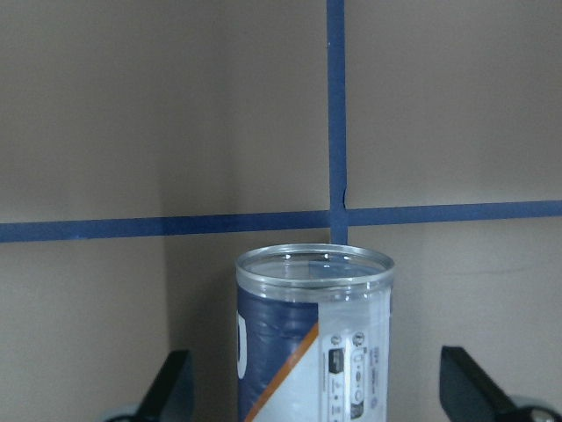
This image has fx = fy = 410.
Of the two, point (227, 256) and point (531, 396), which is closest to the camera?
point (227, 256)
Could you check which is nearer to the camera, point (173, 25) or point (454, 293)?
point (173, 25)
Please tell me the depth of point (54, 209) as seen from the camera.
0.21 metres
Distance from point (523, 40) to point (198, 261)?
0.23 metres
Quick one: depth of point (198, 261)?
0.22 metres
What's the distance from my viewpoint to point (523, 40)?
0.24 metres
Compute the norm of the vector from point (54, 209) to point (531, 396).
0.31 metres
